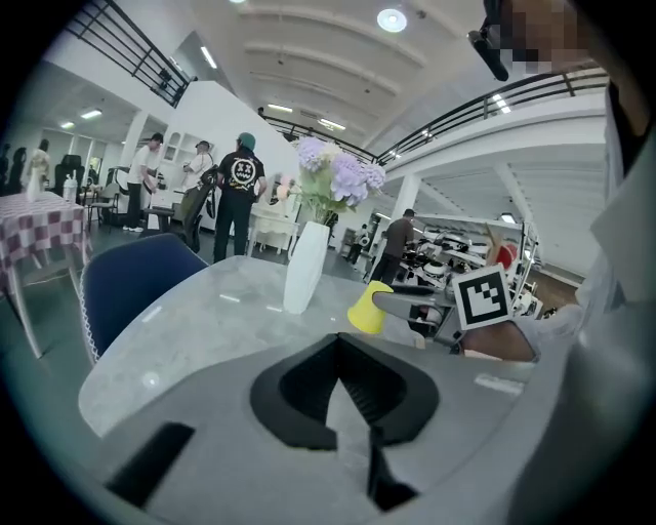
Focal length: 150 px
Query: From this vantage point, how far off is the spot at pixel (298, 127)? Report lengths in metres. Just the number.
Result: 3.94
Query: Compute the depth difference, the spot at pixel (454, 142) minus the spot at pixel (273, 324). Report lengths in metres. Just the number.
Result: 1.20
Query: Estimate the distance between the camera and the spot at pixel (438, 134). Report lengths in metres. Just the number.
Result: 2.16
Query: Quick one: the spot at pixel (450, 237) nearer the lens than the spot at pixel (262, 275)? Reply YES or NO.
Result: NO.
